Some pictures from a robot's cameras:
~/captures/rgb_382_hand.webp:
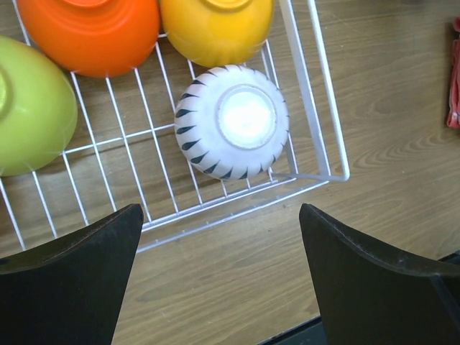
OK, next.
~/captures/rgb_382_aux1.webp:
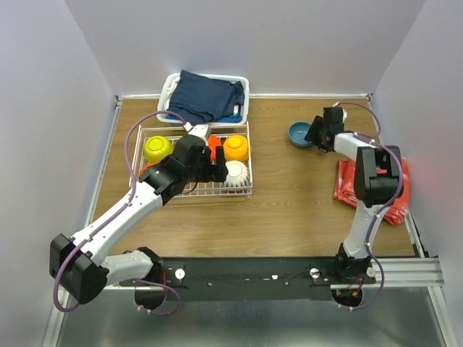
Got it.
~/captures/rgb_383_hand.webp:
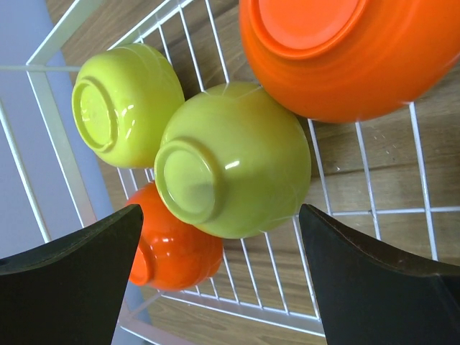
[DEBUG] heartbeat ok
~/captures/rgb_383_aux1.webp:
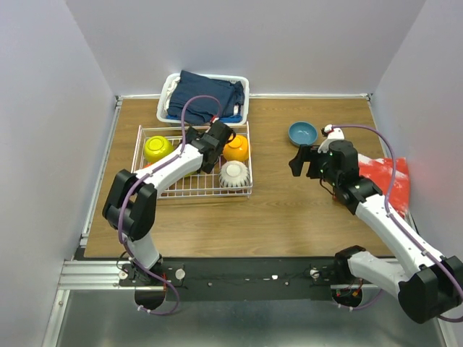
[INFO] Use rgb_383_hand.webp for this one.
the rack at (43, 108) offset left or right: 16 centimetres left
